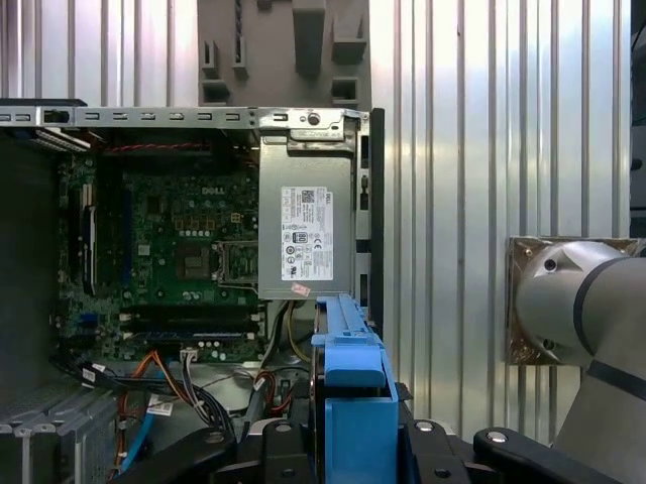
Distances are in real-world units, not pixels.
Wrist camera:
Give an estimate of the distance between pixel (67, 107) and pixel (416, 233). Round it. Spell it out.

thirty-eight centimetres

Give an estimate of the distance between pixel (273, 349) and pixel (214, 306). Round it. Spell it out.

nine centimetres

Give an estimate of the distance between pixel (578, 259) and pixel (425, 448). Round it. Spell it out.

forty-two centimetres

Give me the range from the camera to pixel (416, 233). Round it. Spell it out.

fifty centimetres

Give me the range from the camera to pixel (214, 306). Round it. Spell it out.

forty-seven centimetres

